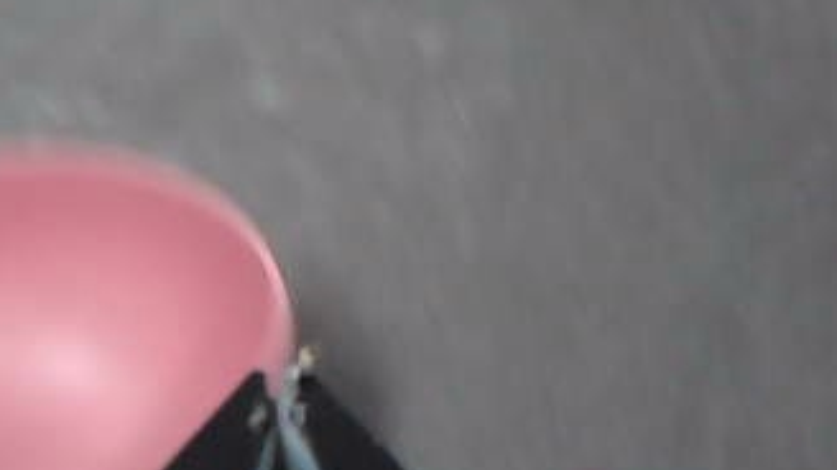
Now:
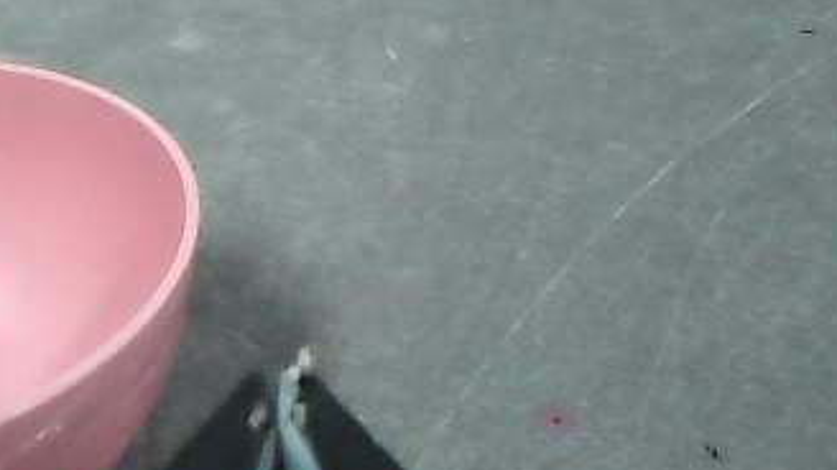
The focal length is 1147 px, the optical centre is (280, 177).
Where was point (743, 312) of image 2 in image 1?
[784, 395]
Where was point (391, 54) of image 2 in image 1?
[460, 114]
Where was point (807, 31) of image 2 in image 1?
out of view
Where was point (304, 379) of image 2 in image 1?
on the gripper
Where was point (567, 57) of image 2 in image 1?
[629, 123]
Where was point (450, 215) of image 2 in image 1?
[511, 284]
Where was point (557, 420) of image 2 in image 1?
out of view
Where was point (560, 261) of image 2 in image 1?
[612, 335]
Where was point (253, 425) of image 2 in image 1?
on the gripper
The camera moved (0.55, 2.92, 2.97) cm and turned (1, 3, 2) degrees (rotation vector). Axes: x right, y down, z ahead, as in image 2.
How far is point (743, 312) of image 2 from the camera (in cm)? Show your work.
Same point in image 1: (784, 395)
Lens distortion: small
Corrected for the turn = (784, 395) rotated by (-1, -3, -2) degrees = (723, 395)
Disparity in y = 395 - 312 = 83 px
Pixels from centre = 395 - 177 = 218 px
Depth = (focal length * move down - pixels from centre * move ahead) / disparity = (1147 * 2.92 - 218 * 2.97) / 83 = (3349.24 - 647.46) / 83 = 2701.78 / 83 = 32.6 cm
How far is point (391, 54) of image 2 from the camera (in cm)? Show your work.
Same point in image 1: (460, 114)
Lens distortion: small
Corrected for the turn = (460, 114) rotated by (-1, -3, -2) degrees = (397, 129)
Disparity in y = 129 - 54 = 75 px
Pixels from centre = 129 - 177 = -48 px
Depth = (focal length * move down - pixels from centre * move ahead) / disparity = (1147 * 2.92 - (-48) * 2.97) / 75 = (3349.24 - (-142.56)) / 75 = 3491.8 / 75 = 46.6 cm
